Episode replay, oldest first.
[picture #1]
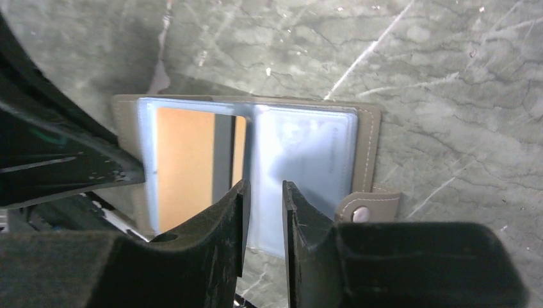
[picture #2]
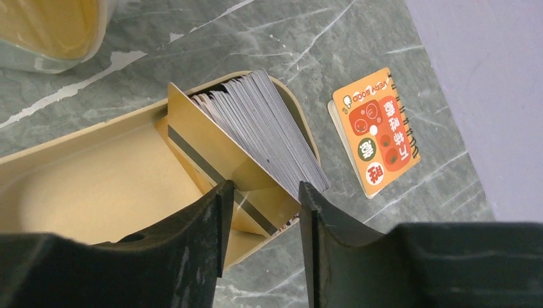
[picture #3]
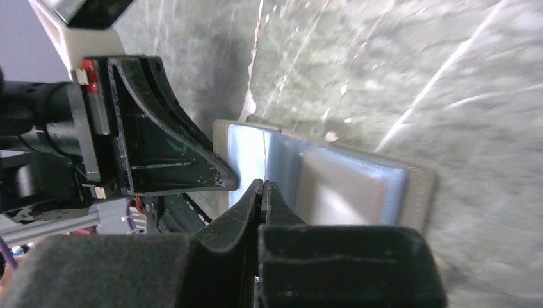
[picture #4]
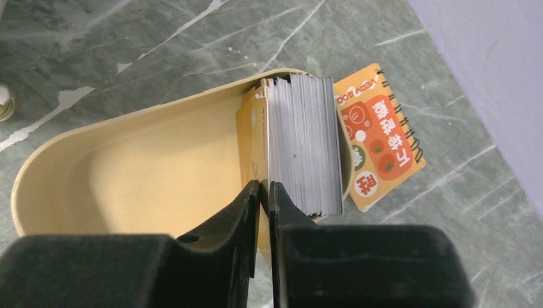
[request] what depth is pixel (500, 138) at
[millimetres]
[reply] 301 mm or so.
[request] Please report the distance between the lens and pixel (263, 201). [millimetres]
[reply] I'd estimate 148 mm.
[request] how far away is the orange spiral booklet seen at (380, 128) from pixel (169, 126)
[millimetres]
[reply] roughly 171 mm
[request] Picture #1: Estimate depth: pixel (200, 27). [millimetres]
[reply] Its depth is about 179 mm.
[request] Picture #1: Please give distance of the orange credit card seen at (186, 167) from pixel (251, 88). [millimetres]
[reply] It comes to 64 mm.
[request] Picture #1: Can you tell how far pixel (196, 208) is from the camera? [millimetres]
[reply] Close to 182 mm.
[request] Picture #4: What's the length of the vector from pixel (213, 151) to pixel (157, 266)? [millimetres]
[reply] Close to 170 mm.
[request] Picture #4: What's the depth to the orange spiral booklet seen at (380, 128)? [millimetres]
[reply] Depth: 240 mm.
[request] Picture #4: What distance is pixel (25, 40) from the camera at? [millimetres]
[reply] Estimated at 170 mm.
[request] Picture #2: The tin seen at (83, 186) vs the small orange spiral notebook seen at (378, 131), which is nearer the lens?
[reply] The tin, I think.
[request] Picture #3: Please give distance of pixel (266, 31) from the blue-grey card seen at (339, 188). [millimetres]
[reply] About 121 mm, straight-line.
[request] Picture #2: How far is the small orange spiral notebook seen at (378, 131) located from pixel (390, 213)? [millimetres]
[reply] It comes to 89 mm.
